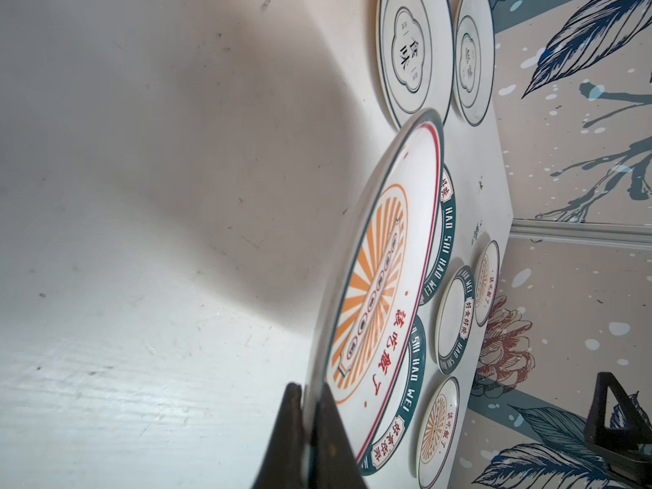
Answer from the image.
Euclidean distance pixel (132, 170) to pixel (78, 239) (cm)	3.9
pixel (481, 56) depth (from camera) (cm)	47.2
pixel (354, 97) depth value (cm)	25.2
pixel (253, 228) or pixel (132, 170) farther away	pixel (253, 228)
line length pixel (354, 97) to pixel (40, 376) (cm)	27.4
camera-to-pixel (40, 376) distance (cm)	11.5
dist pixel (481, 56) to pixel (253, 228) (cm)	50.6
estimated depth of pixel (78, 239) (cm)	11.8
